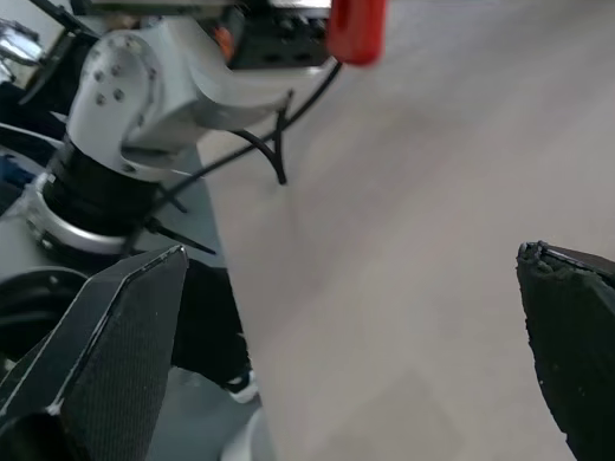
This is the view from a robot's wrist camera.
Pixel [200, 127] and pixel [353, 183]: distance?
A. 8.5 centimetres
B. 12.0 centimetres
Answer:
A. 8.5 centimetres
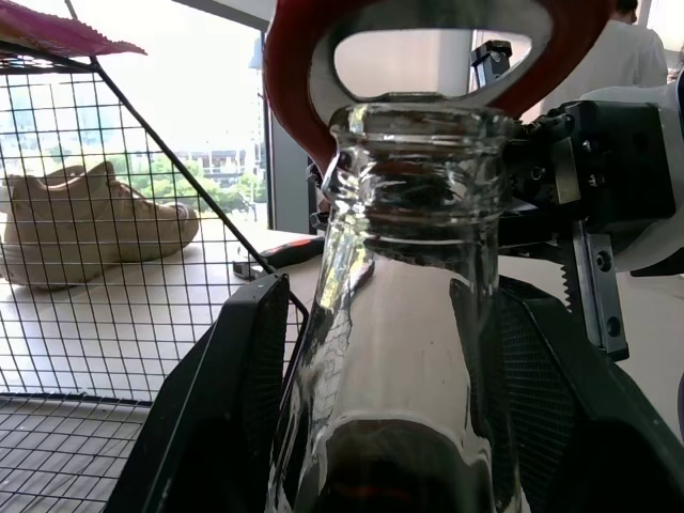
Pixel [81, 177] and pixel [306, 384]: distance?
A. 31.4 centimetres
B. 51.7 centimetres
Answer:
B. 51.7 centimetres
